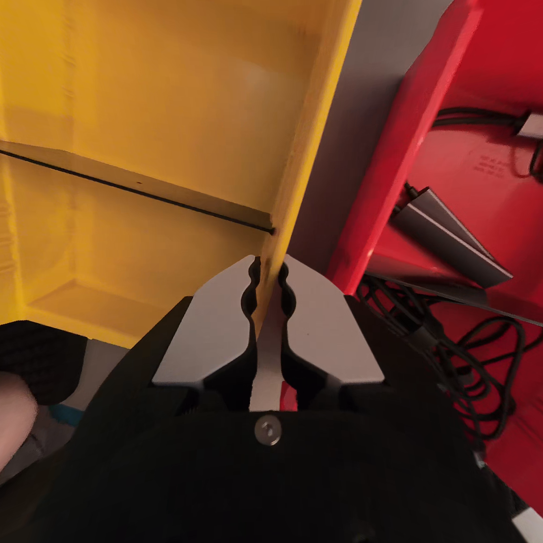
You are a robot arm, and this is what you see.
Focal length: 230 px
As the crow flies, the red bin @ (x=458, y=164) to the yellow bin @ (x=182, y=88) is 23 centimeters.
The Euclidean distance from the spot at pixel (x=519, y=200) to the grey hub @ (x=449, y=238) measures 7 centimeters.
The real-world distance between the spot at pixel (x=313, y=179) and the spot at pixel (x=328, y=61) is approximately 10 centimeters.
